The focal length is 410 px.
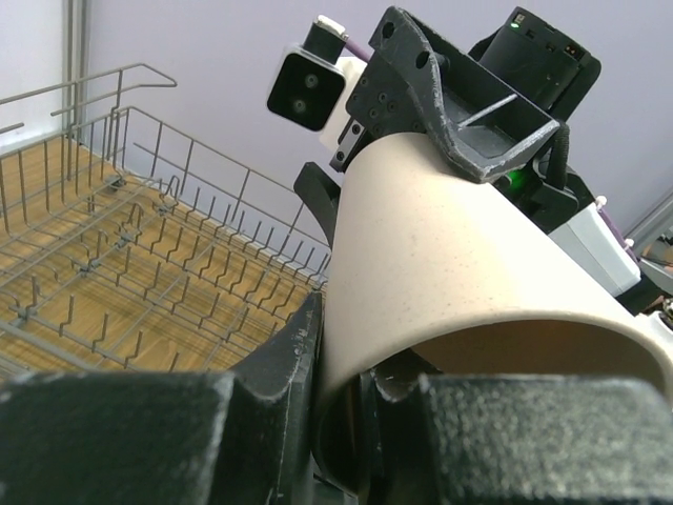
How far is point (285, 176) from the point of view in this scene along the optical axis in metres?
0.776

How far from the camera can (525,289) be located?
3.24 inches

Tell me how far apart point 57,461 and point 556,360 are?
0.131m

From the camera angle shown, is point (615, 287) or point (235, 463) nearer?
point (235, 463)

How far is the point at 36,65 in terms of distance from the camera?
725 millimetres

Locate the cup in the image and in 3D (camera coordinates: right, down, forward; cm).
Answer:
(452, 253), at (2.7, 0.0, 9.7)

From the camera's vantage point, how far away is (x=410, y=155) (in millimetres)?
159

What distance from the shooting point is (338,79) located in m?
0.249

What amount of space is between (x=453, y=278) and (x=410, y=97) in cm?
13.1

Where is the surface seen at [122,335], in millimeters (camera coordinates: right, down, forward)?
(-297, 115, 560)

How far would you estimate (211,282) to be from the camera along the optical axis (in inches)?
26.62

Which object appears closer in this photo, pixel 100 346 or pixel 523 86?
pixel 523 86

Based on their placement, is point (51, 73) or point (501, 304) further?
point (51, 73)

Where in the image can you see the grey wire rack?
[126, 263]

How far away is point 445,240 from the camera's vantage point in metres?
0.102

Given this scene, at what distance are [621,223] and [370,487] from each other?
2.466 feet

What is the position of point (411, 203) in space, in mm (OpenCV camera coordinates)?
(22, -14, 124)

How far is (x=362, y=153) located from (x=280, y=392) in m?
0.142

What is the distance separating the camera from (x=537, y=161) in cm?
27.6
